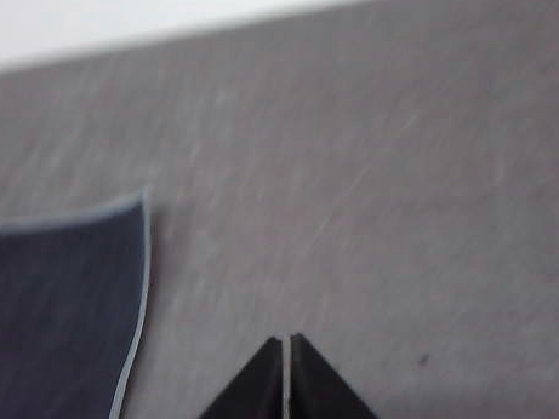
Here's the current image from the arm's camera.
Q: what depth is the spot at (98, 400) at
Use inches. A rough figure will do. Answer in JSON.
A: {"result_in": 14}
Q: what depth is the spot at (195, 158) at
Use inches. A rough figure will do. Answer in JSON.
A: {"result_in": 21}
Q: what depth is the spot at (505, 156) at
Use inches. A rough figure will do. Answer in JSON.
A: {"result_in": 17}
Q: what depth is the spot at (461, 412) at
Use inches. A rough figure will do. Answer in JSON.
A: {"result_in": 12}
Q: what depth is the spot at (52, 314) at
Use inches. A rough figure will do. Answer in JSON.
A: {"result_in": 17}
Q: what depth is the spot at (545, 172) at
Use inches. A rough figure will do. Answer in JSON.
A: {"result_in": 16}
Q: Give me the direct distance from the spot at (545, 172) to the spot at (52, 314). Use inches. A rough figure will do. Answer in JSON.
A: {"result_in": 15}
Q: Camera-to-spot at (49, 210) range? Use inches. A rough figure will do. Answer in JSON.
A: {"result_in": 21}
